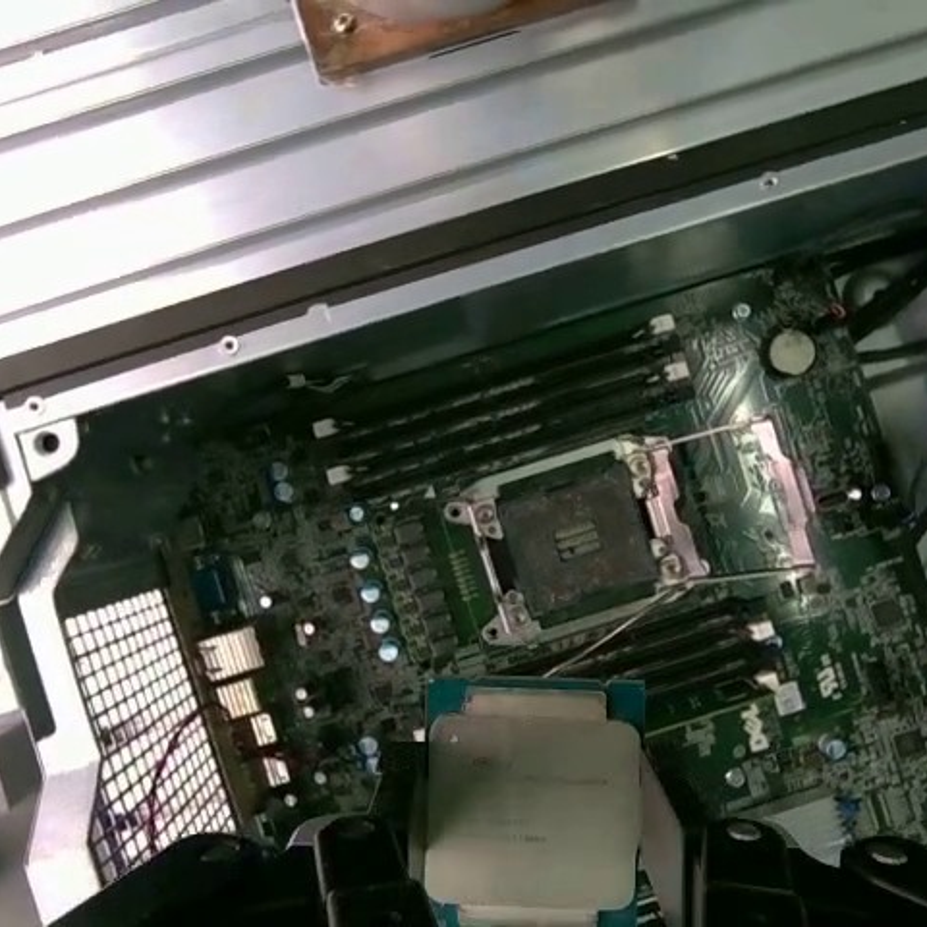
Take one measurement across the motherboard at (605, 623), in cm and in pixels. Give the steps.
Physical size ≈ 29.5 cm
Edge pixels: (224, 710), (899, 557)
Size in the image = √((899 - 224)² + (710 - 557)²) = 692 px
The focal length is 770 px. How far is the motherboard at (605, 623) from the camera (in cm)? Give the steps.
Depth = focal length · physical size / size in the image = 770 · 29.5 / 692 = 32.8 cm
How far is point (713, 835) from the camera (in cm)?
11.0
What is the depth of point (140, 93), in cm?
35.7
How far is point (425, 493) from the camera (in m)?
0.334
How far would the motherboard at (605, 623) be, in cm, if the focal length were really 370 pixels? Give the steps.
Depth = focal length · physical size / size in the image = 370 · 29.5 / 692 = 15.8 cm
